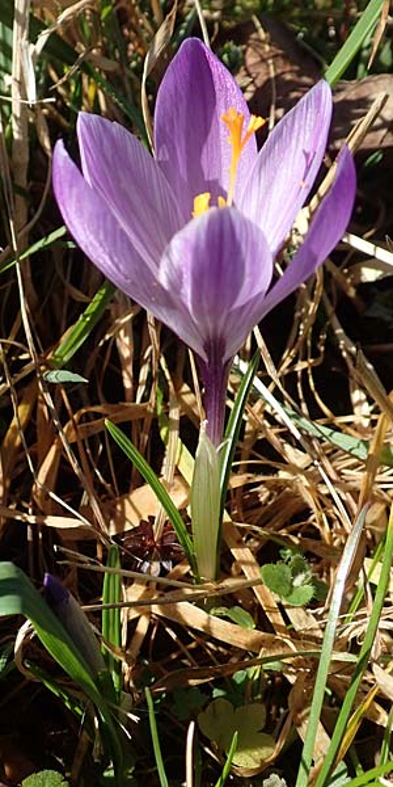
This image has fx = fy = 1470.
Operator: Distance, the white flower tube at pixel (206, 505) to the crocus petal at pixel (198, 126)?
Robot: 0.08 metres.
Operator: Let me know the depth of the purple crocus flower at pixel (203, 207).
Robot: 0.28 metres.
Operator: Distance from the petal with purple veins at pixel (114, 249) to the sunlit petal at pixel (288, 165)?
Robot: 0.05 metres.
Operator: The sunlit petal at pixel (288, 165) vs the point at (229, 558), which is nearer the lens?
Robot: The sunlit petal at pixel (288, 165).
